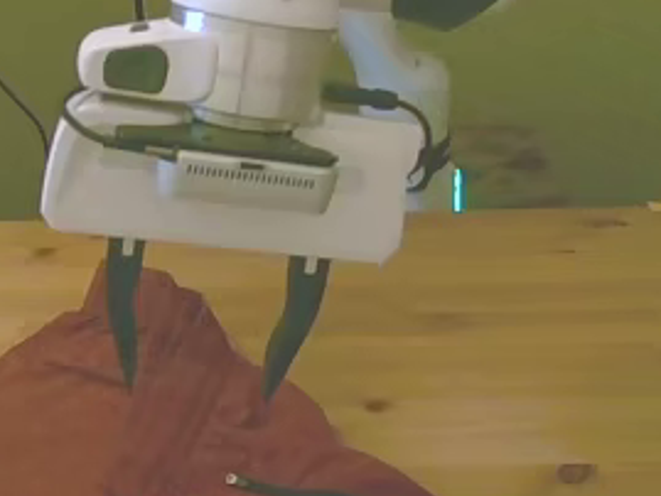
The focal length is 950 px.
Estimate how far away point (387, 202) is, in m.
0.533
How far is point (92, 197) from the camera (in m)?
0.506
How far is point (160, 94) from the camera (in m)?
0.475
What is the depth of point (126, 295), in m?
0.539
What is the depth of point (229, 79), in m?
0.469
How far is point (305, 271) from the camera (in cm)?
55.0
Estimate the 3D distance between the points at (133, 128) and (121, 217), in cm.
5.0
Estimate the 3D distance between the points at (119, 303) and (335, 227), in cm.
12.9
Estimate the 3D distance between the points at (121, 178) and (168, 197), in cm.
2.7
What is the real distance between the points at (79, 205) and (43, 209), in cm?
2.0
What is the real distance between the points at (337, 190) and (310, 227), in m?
0.025
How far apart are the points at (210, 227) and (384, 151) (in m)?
0.104
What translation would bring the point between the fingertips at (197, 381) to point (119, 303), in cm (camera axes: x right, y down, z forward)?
-4.2, -4.8, -4.0
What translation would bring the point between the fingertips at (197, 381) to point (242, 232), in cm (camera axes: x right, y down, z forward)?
2.8, -8.8, -5.3
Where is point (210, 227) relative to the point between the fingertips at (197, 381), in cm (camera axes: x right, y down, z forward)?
1.0, -9.0, -5.7
